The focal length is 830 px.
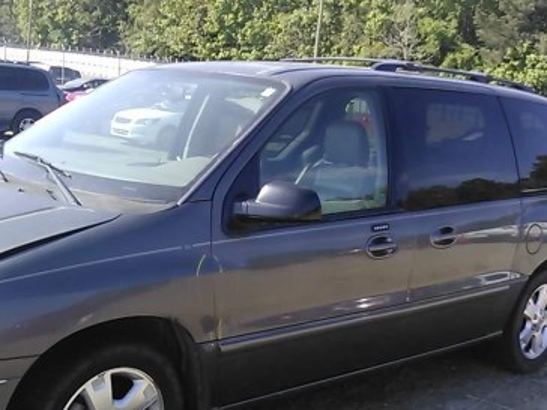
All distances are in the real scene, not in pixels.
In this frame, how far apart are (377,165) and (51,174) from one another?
158 cm

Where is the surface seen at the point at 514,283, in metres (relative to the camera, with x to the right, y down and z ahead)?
(1.45, 0.47, 5.09)

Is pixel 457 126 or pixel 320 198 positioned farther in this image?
pixel 457 126

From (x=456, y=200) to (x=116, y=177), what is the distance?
191 cm

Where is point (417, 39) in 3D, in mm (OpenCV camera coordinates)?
(10514, -12128, 62971)

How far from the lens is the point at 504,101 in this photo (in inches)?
204

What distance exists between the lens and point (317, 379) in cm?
393

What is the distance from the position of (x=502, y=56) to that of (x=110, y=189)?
213 feet

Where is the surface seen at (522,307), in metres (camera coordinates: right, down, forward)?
(1.54, 0.64, 5.26)

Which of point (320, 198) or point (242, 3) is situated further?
point (242, 3)

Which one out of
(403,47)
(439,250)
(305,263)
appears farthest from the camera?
(403,47)

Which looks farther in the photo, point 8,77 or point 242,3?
point 242,3

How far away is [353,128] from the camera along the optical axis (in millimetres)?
4111

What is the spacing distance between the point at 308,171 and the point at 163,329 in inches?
41.7

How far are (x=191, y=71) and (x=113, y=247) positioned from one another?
4.97ft

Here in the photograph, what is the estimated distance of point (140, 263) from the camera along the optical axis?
3112 millimetres

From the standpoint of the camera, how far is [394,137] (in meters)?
4.25

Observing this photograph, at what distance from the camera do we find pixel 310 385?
3898mm

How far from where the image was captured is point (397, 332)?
4.26 m

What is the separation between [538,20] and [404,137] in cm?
6655

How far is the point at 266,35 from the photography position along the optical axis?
72617mm

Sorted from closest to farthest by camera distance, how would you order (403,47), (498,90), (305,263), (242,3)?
1. (305,263)
2. (498,90)
3. (403,47)
4. (242,3)

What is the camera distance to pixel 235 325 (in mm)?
3439
